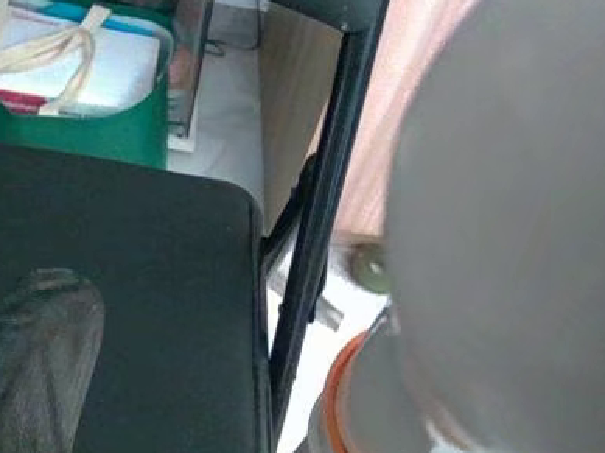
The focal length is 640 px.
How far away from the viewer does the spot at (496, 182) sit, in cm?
8.3
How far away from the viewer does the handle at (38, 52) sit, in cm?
82.3
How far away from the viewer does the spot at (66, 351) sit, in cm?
7.9
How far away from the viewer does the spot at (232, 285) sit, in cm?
45.5
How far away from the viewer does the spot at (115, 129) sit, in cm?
78.5
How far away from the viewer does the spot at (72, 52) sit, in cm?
84.2
